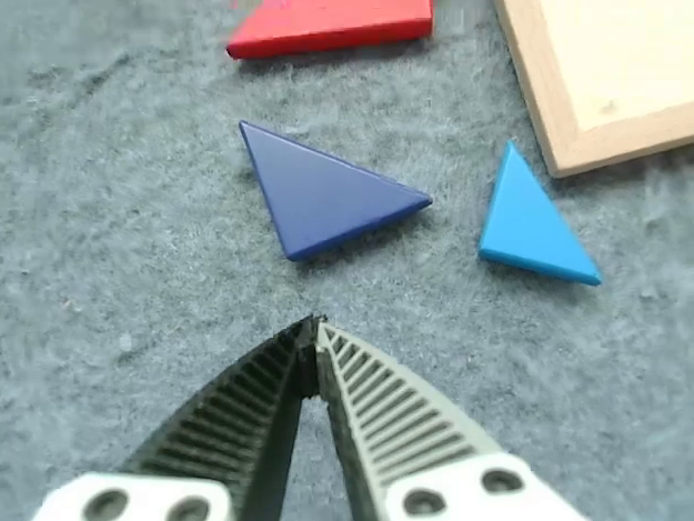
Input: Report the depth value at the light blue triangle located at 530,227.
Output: 141mm.
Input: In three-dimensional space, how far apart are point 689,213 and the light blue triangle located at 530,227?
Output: 46mm.
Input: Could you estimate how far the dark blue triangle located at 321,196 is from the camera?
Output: 150mm.
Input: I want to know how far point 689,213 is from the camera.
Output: 144mm.
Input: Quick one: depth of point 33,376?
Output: 166mm.
